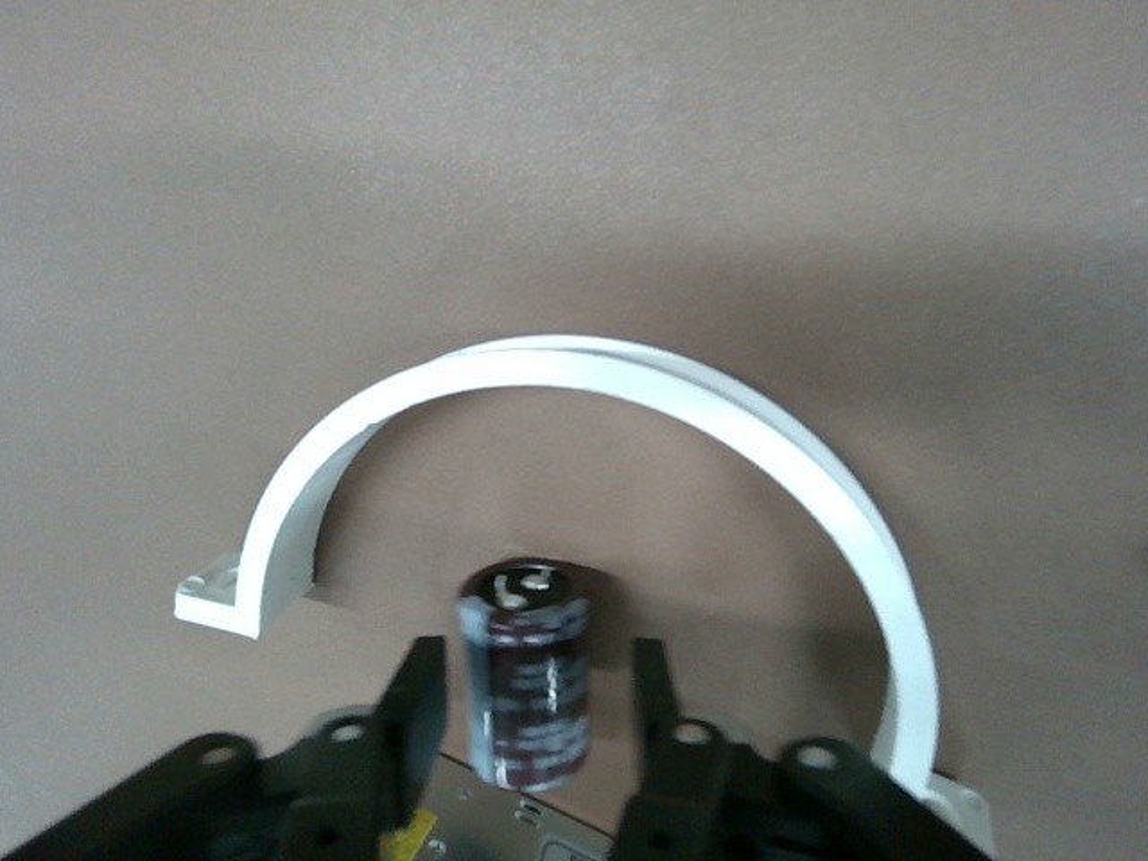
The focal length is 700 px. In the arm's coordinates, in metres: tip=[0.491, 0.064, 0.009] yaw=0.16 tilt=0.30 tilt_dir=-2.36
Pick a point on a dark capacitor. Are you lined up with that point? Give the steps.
Dark capacitor: at (522, 700)
Spot straight below the gripper: (536, 700)
Error right in the image ≈ 0.001 m
Error up in the image ≈ 0.010 m
Image right, in the arm's axes = (cos(yaw), sin(yaw)) = (cos(0.16), sin(0.16)) = (0.987, 0.159)
Image up, in the arm's axes = (-sin(yaw), cos(yaw)) = (-0.159, 0.987)
Move = error right · image right + error up · image up = 0.001 · (0.987, 0.159) + 0.010 · (-0.159, 0.987) = (-0.001, 0.010) m
Goal = tip + move = (0.491, 0.064) + (-0.001, 0.010) = (0.490, 0.074) m
Length of the move = √((-0.001)² + 0.010²) = 0.010 m
Lined up (within 0.02 m)? 0.010 < 0.02, so yes
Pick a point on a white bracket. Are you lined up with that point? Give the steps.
White bracket: at (592, 368)
Spot straight below the gripper: (536, 700)
Error right in the image ≈ 0.017 m
Error up in the image ≈ 0.081 m
Image right, in the arm's axes = (cos(yaw), sin(yaw)) = (cos(0.16), sin(0.16)) = (0.987, 0.159)
Image up, in the arm's axes = (-sin(yaw), cos(yaw)) = (-0.159, 0.987)
Move = error right · image right + error up · image up = 0.017 · (0.987, 0.159) + 0.081 · (-0.159, 0.987) = (0.004, 0.083) m
Goal = tip + move = (0.491, 0.064) + (0.004, 0.083) = (0.495, 0.147) m
Length of the move = √(0.004² + 0.083²) = 0.083 m
Lined up (within 0.02 m)? 0.083 ≥ 0.02, so no
